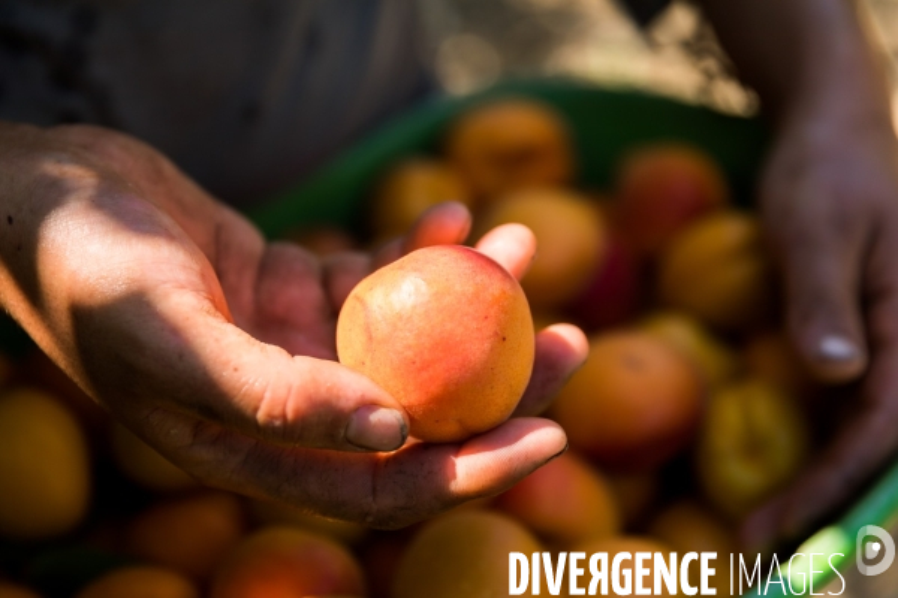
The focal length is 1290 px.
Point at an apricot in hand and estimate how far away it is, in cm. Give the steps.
Position in the image: (442, 340)
Opposite edges: (370, 275), (515, 405)
Apparent span = sqrt((515 - 370)**2 + (405 - 275)**2) = 195 px
Physical span ~ 5.0 cm
Depth = focal length * physical span / apparent span = 1290 * 5.0 / 195 = 33.1 cm
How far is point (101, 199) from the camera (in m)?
0.321
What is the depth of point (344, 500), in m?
0.316
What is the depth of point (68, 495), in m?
0.401
